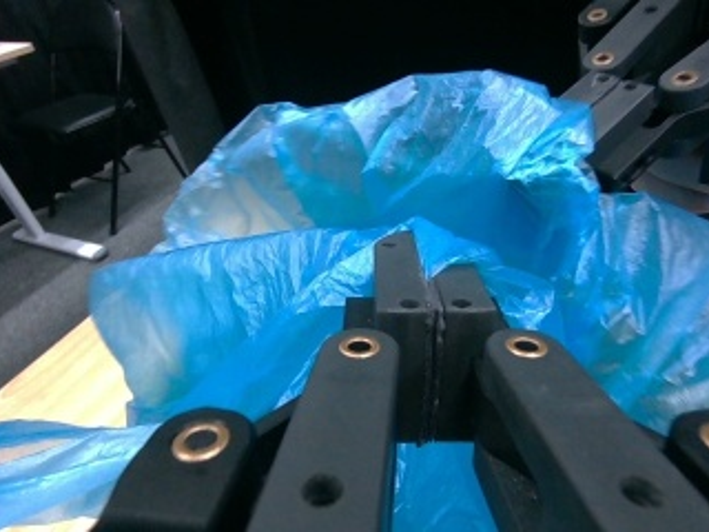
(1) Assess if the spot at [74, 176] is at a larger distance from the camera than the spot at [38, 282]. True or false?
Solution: true
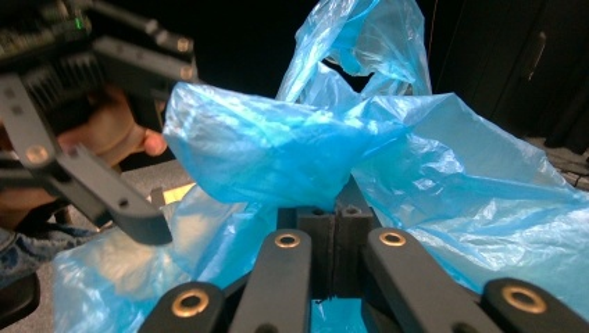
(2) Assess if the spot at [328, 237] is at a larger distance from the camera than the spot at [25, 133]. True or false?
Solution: false
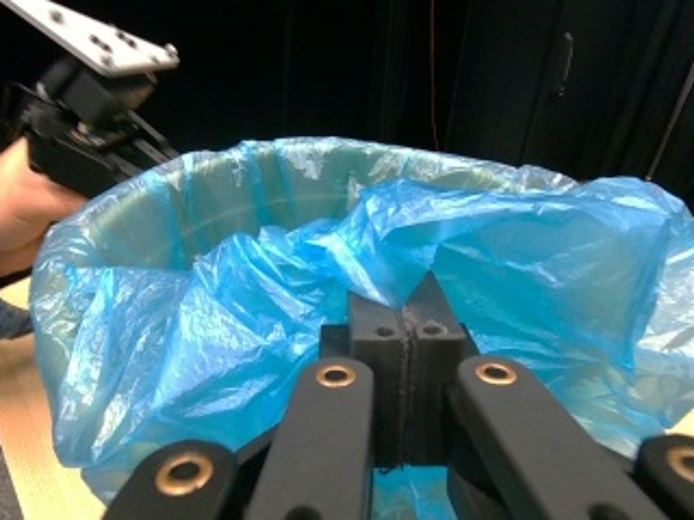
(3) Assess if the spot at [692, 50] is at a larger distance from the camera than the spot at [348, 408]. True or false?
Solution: true
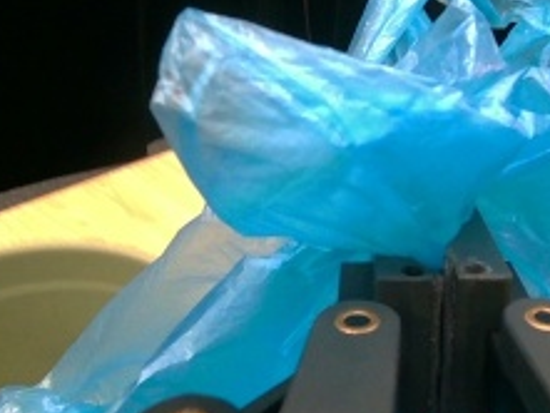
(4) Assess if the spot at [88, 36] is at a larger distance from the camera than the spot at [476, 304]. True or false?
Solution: true
